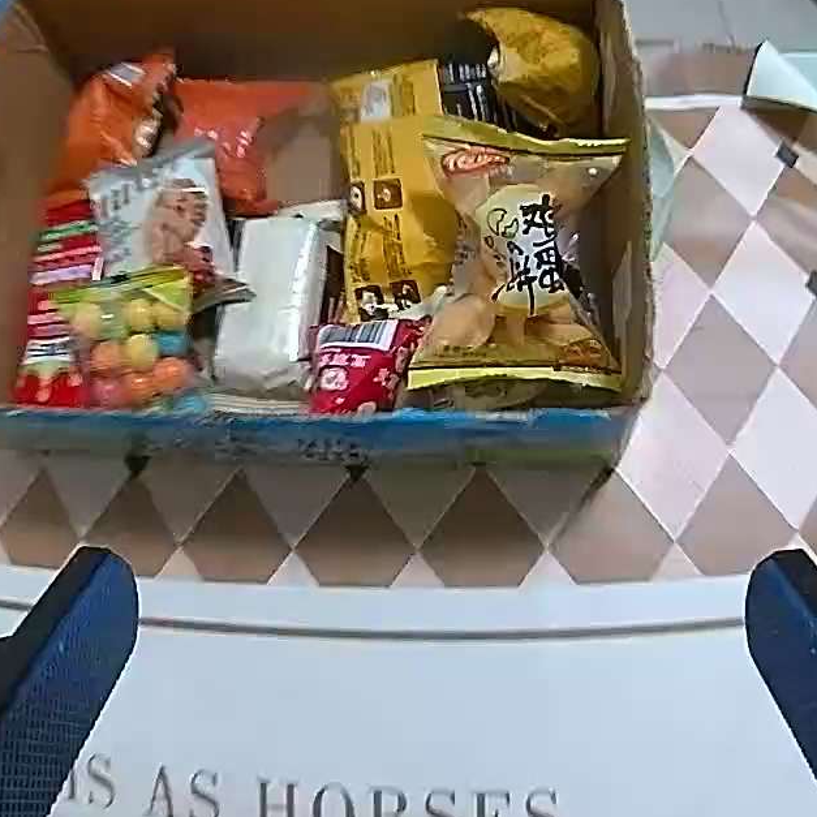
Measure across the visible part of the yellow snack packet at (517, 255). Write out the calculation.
Physical size ≈ 10.3 cm
Opposite edges: (515, 380), (519, 135)
Size in the image = √((519 − 515)² + (380 − 135)²) = 245 px
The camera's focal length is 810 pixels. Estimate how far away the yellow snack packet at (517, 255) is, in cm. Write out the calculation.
Depth = focal length × physical size / size in the image = 810 × 10.3 / 245 = 34.1 cm
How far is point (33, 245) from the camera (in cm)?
42.5
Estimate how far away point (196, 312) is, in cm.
38.8
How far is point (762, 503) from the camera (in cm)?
35.2
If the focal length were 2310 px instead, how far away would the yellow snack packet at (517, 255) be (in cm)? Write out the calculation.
Depth = focal length × physical size / size in the image = 2310 × 10.3 / 245 = 97.1 cm
